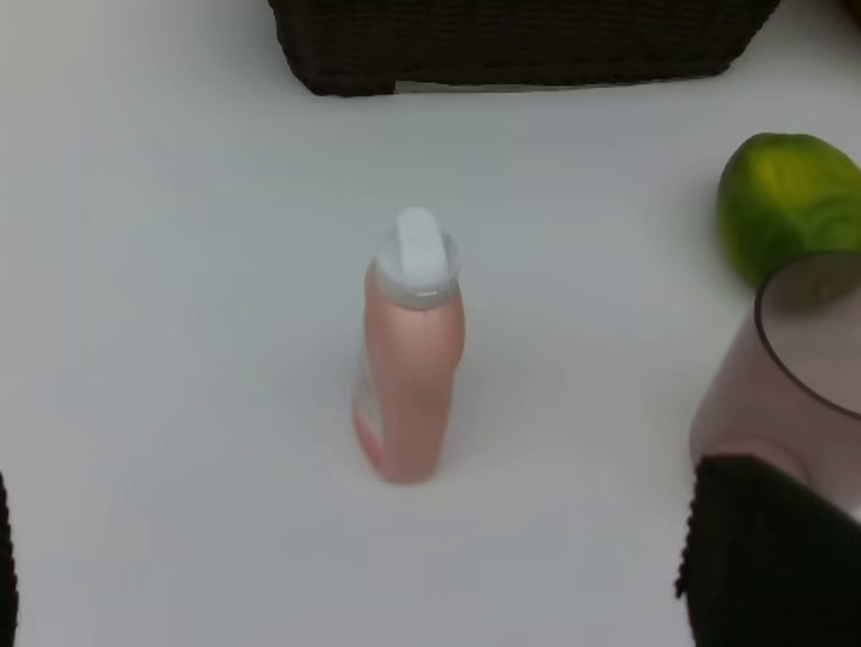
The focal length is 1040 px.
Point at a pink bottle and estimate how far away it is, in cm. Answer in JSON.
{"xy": [415, 362], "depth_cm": 34.2}
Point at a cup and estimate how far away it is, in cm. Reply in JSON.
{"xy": [784, 372], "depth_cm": 32.9}
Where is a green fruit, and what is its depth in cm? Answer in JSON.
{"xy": [791, 203], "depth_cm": 43.4}
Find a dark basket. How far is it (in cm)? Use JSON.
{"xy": [518, 28], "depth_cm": 49.7}
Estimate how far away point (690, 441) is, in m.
0.418
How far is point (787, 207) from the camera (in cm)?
43.4
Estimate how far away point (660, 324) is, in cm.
45.5
